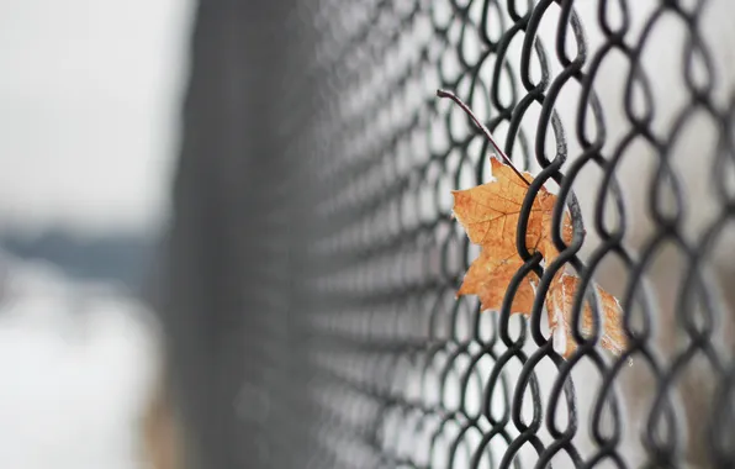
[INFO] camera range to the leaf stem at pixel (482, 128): 22.6 inches
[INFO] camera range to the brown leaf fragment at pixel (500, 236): 23.6 inches
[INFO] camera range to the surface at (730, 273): 20.6 inches
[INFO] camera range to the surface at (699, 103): 17.6 inches
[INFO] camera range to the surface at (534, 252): 22.5 inches
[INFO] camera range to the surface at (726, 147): 17.4 inches
